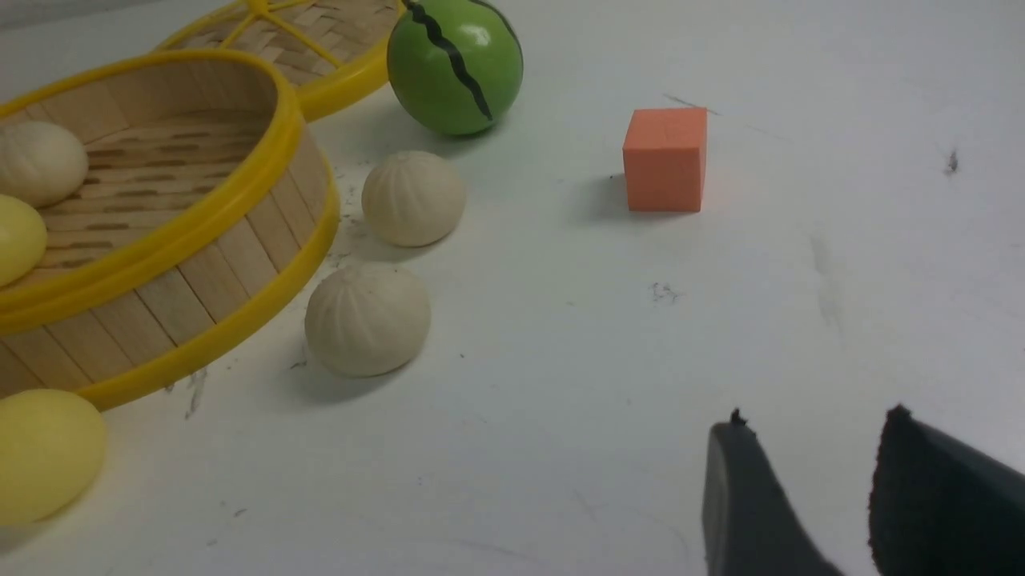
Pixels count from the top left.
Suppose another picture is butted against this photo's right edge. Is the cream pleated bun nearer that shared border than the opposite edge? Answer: No.
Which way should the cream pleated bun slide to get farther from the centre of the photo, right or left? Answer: Left.
